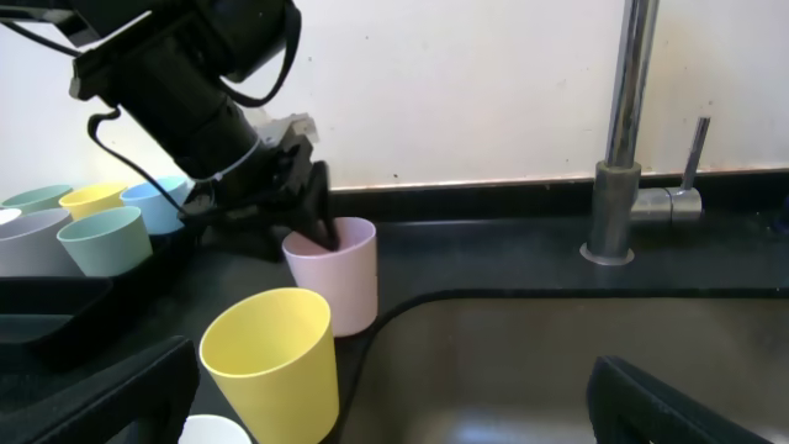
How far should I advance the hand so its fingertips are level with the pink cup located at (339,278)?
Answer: Looking down the gripper's axis, the fingertips are behind the pink cup located at (339,278) by 7.0in.
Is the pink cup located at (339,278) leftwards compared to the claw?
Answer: Yes.
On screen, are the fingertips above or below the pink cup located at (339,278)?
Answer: The fingertips appear below the pink cup located at (339,278) in the 2D image.
